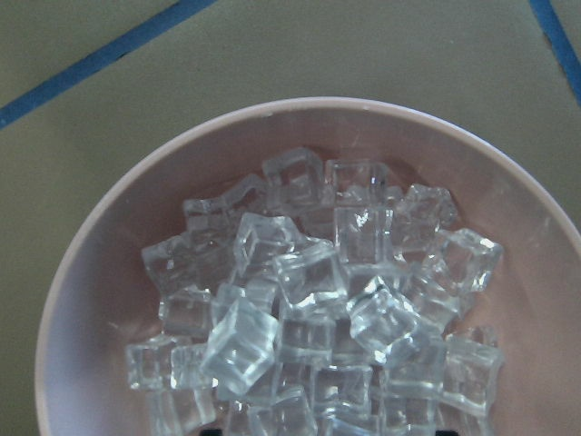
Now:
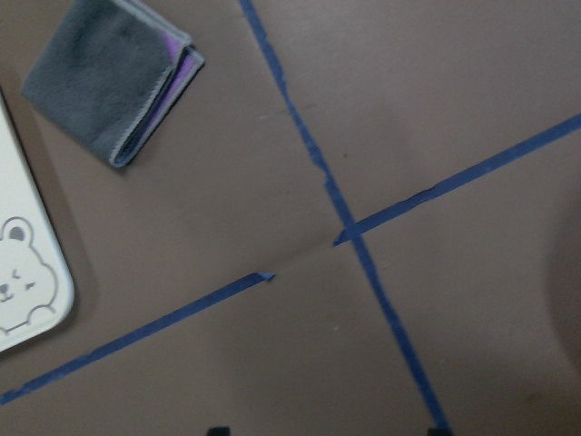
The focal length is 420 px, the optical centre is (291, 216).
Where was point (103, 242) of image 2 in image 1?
out of view
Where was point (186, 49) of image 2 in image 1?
out of view
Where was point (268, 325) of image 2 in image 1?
out of view
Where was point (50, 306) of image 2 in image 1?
out of view
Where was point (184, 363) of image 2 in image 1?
out of view
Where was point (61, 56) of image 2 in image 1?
out of view
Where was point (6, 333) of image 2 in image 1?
out of view
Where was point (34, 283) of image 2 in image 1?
out of view
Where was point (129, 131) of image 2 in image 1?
out of view
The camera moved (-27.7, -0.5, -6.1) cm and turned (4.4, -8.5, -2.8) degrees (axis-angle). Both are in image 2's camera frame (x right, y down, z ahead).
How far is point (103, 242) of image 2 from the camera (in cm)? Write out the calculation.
In image 1: out of view, so can't triangulate
Depth by eye ≈ 37.8 cm
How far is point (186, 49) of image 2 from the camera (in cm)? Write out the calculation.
In image 1: out of view, so can't triangulate
Depth by eye ≈ 36.0 cm
